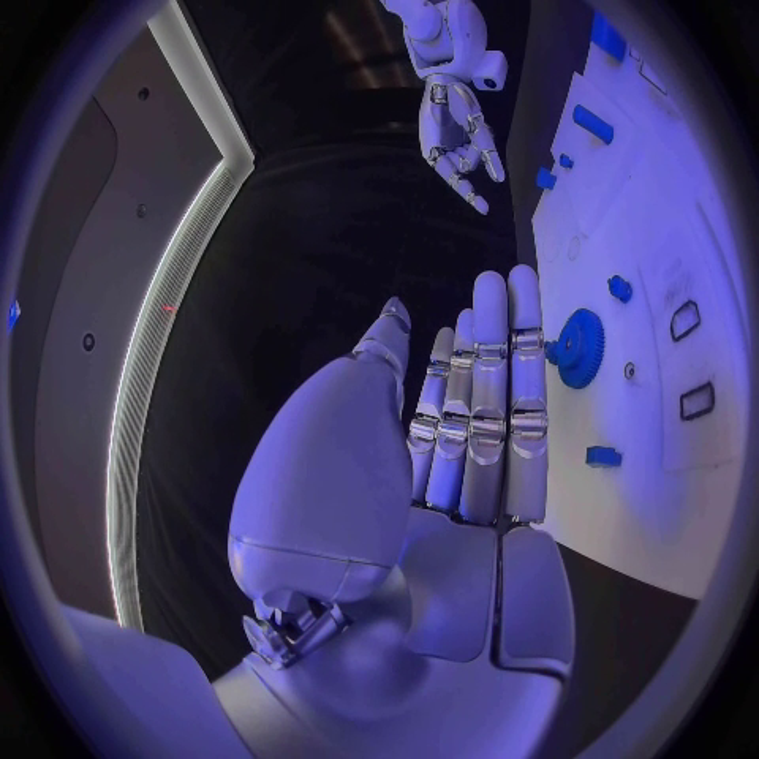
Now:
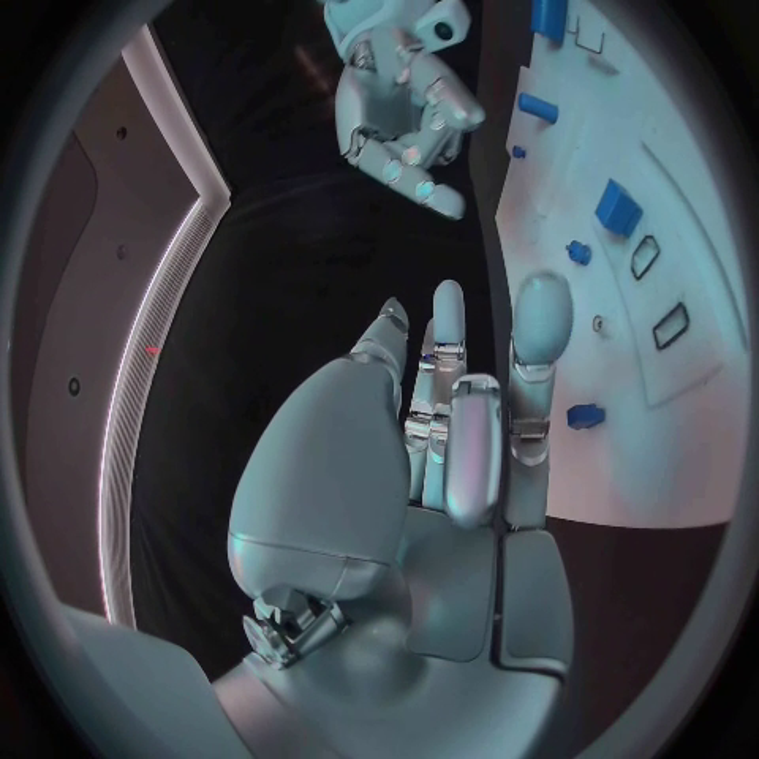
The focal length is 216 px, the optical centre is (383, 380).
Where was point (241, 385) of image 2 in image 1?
[257, 352]
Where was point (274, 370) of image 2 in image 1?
[291, 341]
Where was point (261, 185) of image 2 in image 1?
[287, 151]
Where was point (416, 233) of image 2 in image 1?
[445, 217]
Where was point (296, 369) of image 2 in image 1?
[313, 342]
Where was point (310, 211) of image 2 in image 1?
[337, 181]
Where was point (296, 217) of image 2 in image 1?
[322, 186]
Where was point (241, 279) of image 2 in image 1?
[262, 244]
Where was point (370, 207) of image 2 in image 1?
[399, 185]
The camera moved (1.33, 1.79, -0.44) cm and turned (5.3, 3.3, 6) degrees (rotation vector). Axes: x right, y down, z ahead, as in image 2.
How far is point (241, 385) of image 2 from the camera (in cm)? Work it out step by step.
In image 1: (257, 352)
Lens distortion: too large to triangulate
Estimated depth ≈ 63.5 cm
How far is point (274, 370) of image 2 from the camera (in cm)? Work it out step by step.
In image 1: (291, 341)
Lens distortion: too large to triangulate
Estimated depth ≈ 63.7 cm
